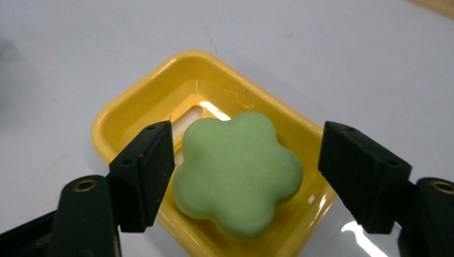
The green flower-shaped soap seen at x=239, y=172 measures 0.057 m across.
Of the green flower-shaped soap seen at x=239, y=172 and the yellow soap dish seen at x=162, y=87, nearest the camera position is the green flower-shaped soap.
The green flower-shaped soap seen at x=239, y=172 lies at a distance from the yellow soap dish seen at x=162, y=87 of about 0.084 m.
